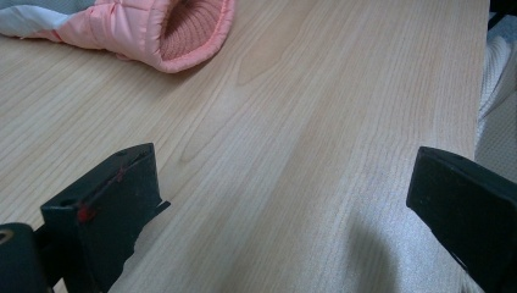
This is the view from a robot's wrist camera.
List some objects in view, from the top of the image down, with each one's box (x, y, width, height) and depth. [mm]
pink oven mitt: [0, 0, 235, 73], 163 mm
white textured fabric: [0, 5, 73, 32], 179 mm

